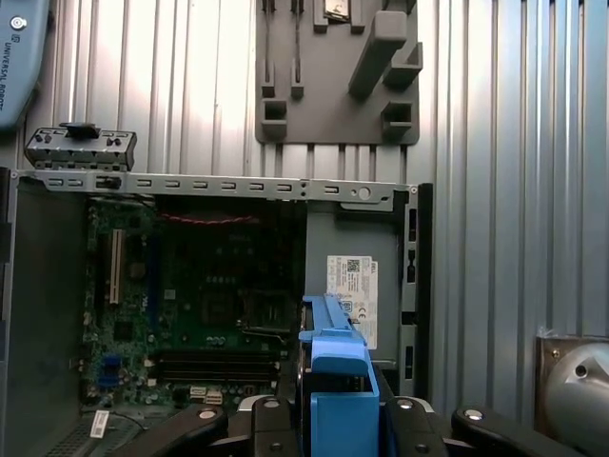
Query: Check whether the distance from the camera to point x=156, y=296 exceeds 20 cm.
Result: yes
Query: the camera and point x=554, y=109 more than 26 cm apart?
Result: yes
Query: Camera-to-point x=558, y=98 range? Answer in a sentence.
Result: Point x=558, y=98 is at a depth of 49.3 cm.
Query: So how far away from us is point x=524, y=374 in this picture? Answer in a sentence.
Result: Relative to the camera, point x=524, y=374 sits at a depth of 47.4 cm.
